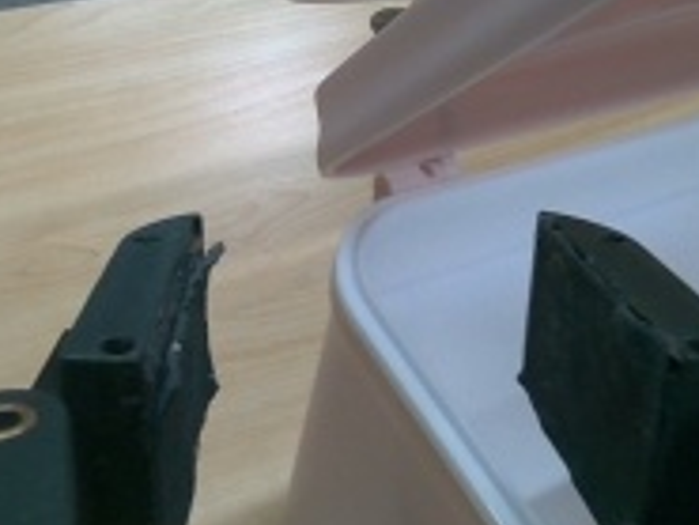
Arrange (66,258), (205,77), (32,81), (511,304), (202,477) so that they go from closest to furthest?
(511,304) < (202,477) < (66,258) < (32,81) < (205,77)

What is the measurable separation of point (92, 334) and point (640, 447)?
51 mm

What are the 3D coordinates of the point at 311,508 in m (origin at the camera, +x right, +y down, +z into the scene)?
(-0.010, 0.063, 0.214)

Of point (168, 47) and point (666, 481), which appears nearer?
point (666, 481)

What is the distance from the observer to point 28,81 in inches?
15.33

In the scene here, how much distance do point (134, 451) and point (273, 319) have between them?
250mm

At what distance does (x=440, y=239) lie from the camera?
0.20m

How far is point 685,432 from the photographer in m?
0.07

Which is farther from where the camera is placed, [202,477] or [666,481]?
[202,477]

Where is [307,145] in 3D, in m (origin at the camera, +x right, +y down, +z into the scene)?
(-0.021, -0.057, 0.399)

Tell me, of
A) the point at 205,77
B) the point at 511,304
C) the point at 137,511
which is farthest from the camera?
the point at 205,77

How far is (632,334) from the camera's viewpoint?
8.0cm

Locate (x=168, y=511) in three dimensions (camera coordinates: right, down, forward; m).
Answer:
(-0.017, 0.023, 0.077)

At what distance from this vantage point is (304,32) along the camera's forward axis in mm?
466

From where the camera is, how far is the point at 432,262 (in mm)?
200

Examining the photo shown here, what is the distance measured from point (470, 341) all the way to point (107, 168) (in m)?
0.21

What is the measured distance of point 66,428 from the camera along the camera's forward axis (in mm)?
66

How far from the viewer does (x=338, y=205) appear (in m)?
0.37

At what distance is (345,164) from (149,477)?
127 mm

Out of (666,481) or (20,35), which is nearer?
(666,481)

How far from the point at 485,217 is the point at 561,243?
11.0 centimetres

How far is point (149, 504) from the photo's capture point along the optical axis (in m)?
0.07
